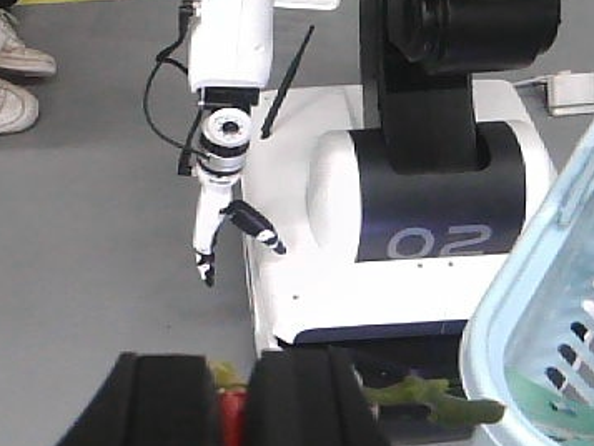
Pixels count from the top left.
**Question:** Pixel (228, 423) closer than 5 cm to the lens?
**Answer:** No.

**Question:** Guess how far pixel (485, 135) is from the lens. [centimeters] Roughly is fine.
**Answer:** 107

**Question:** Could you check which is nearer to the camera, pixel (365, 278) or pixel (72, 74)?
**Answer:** pixel (365, 278)

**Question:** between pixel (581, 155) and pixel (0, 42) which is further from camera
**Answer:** pixel (0, 42)

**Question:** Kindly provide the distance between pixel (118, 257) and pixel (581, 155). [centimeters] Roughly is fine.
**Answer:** 113

